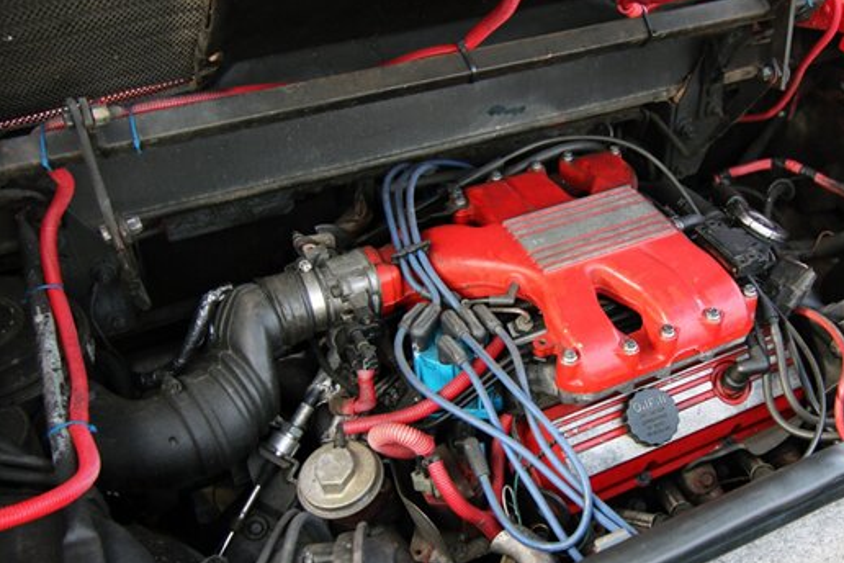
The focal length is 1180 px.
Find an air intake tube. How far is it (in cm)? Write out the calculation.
Position in the image: (228, 380)
Edge pixels: (107, 485), (365, 256)
Apparent size = sqrt((365 - 107)^2 + (485 - 256)^2) = 345 px
Physical size ≈ 42.0 cm
Depth = focal length * physical size / apparent size = 1180 * 42.0 / 345 = 143.7 cm
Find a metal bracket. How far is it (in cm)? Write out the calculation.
Position in the image: (105, 208)
Edge pixels: (72, 99), (143, 308)
Apparent size = sqrt((143 - 72)^2 + (308 - 99)^2) = 221 px
Physical size ≈ 26.2 cm
Depth = focal length * physical size / apparent size = 1180 * 26.2 / 221 = 139.9 cm
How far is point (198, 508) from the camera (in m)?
1.601
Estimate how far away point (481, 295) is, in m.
1.550
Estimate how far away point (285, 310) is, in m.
1.487
